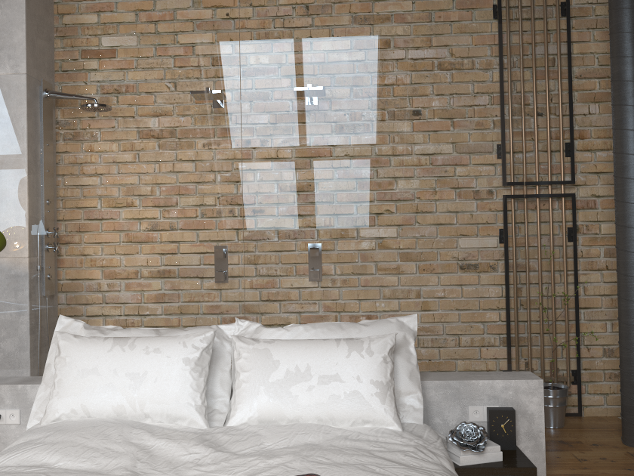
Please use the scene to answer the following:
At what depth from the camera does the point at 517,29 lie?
3.36 m

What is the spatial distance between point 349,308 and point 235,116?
1.13m

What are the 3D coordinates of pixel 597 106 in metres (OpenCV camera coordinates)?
(1.82, -0.86, 4.40)

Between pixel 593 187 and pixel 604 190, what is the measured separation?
71 mm

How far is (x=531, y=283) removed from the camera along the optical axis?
431 cm

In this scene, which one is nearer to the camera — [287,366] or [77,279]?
[287,366]

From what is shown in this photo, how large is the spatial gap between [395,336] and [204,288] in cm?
103

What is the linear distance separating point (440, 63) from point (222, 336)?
67.9 inches

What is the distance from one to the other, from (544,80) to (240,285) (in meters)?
2.42

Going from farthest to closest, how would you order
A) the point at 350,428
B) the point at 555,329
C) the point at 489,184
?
the point at 555,329 > the point at 489,184 > the point at 350,428

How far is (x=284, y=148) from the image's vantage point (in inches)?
133

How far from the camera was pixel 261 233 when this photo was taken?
3383mm

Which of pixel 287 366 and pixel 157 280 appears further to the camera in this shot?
pixel 157 280

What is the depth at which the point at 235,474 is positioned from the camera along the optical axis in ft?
7.24

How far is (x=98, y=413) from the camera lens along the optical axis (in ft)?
9.02

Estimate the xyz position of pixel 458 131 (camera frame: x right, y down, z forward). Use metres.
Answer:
(0.71, -0.53, 3.36)

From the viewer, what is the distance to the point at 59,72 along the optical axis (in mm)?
3420

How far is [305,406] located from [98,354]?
0.91 m

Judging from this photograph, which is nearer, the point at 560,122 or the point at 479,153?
the point at 479,153

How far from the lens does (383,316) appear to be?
3361 millimetres

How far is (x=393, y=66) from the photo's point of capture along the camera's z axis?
3.38 meters

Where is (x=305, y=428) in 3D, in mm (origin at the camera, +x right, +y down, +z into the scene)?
(-47, 747, 2640)

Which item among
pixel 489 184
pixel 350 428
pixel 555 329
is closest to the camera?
pixel 350 428
